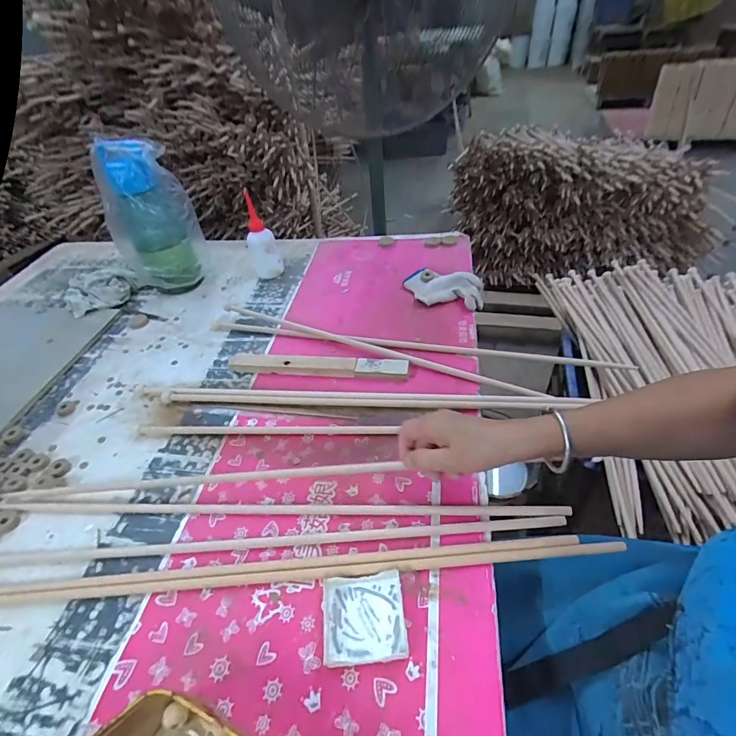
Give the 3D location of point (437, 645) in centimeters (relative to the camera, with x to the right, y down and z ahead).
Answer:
(6.3, 25.1, 36.6)

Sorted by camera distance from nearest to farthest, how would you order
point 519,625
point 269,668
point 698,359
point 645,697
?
point 645,697, point 269,668, point 519,625, point 698,359

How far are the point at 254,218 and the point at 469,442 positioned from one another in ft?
2.010

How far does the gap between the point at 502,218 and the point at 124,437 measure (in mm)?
1478

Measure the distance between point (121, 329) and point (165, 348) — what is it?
5.17 inches

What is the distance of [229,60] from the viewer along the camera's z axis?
1261 millimetres

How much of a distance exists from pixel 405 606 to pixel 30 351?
2.563ft

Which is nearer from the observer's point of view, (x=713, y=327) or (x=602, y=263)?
(x=713, y=327)

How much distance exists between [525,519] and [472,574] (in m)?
0.083

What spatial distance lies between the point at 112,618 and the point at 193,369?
0.373 metres

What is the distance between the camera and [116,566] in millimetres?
449

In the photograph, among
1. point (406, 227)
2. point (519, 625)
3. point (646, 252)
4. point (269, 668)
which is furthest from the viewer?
point (406, 227)

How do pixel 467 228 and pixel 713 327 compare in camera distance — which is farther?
pixel 467 228

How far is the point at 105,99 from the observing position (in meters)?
1.345

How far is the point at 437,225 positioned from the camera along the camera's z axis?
8.764 ft

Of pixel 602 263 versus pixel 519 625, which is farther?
pixel 602 263

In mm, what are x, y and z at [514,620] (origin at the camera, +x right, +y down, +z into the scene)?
(155, 266, 425)

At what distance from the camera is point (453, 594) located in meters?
0.393

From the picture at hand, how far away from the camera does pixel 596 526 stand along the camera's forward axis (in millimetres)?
900

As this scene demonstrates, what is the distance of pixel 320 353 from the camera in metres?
0.689

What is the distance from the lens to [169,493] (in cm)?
51.5

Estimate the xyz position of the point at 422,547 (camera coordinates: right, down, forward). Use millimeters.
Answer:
(57, 189, 425)

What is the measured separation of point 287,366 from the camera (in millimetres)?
641
